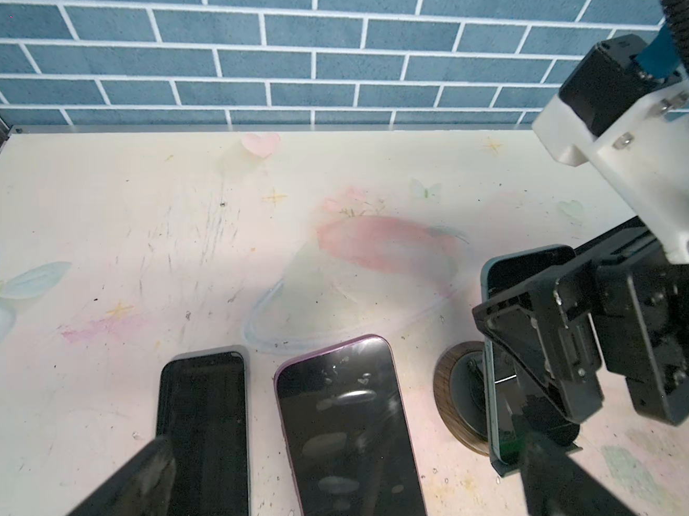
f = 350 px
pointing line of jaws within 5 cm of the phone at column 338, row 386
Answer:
no
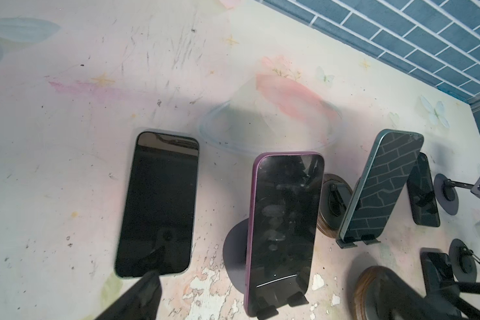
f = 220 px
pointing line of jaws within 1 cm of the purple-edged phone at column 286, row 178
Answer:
no
